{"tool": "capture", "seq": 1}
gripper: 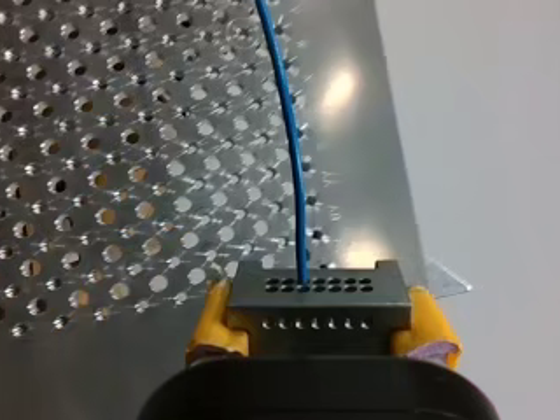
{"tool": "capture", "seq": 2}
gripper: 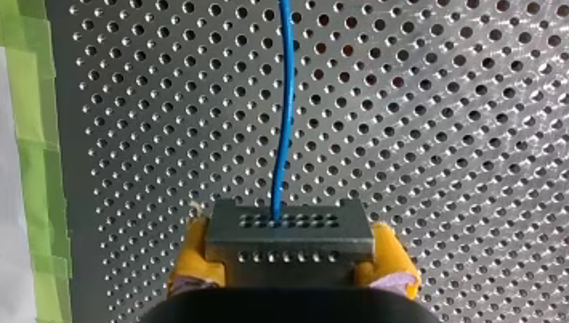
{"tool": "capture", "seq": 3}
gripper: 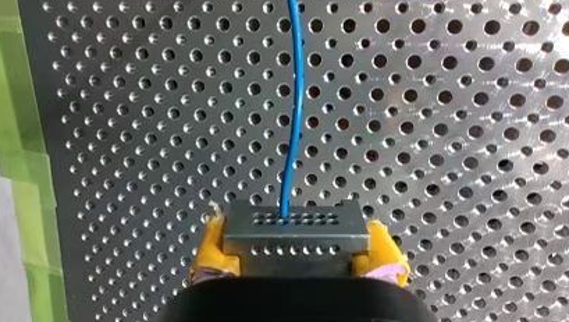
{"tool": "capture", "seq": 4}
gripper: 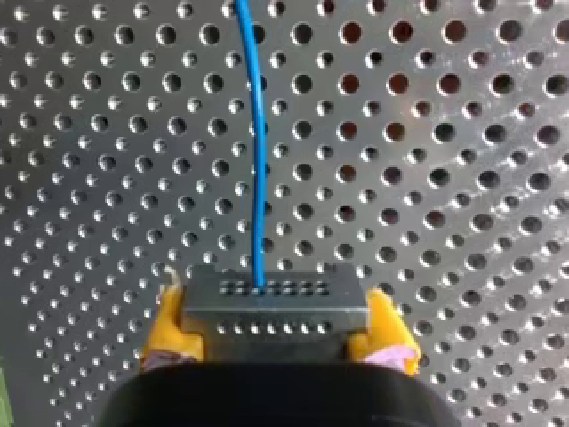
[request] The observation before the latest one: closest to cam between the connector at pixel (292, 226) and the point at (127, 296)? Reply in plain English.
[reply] The connector at pixel (292, 226) is closer.
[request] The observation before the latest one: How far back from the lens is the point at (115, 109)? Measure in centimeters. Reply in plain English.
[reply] It's about 30.9 centimetres away.
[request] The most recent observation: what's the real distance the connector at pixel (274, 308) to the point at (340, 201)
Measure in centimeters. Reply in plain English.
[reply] roughly 13.6 centimetres
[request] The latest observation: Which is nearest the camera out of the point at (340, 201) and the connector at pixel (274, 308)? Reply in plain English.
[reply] The connector at pixel (274, 308) is in front.
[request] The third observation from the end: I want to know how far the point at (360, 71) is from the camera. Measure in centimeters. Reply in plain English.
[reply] Roughly 36.4 centimetres from the viewpoint.
